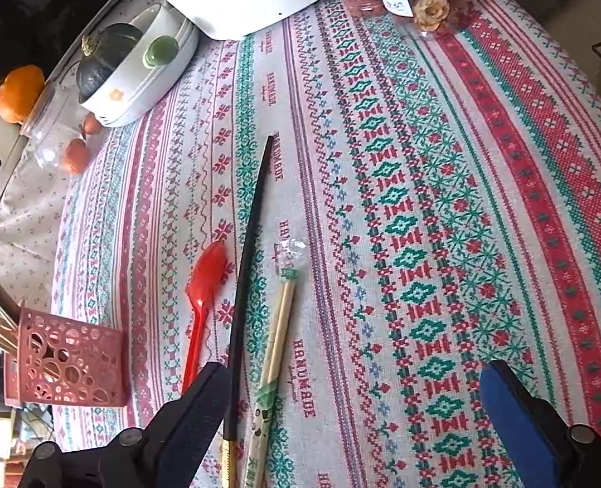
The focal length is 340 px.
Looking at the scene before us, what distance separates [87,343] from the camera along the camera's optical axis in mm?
228

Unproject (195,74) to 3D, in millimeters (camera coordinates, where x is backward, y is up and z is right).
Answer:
(-327, 181, -118)

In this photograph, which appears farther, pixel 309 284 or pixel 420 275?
pixel 309 284

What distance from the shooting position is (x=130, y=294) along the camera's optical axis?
267 millimetres

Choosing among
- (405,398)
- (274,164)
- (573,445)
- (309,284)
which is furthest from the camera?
(274,164)

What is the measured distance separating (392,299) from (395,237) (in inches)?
1.23

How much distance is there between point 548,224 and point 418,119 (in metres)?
0.09

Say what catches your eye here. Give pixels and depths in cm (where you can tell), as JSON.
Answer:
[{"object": "black chopstick", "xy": [245, 278], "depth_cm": 20.1}, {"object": "basket", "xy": [66, 364]}, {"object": "red spoon", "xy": [202, 292], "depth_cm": 21.2}]

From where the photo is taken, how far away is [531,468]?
55 millimetres

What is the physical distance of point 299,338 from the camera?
0.17 metres

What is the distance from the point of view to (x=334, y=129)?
8.12 inches

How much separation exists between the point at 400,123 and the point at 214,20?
0.732 ft

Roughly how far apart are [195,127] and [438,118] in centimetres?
20.9

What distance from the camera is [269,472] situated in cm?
15.7

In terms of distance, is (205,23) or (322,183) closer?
(322,183)

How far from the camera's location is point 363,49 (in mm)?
218

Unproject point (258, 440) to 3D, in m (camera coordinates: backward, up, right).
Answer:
(-0.163, -0.104, -0.026)

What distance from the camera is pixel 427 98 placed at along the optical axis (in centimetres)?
17.9
